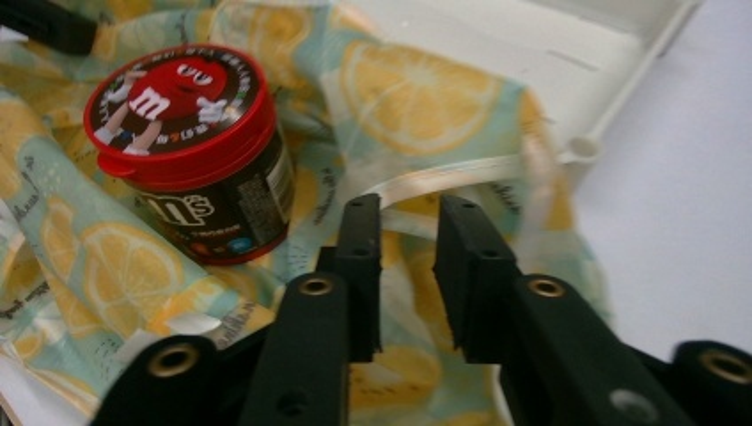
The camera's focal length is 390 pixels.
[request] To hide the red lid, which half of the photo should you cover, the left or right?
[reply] left
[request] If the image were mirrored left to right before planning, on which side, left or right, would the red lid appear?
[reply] right
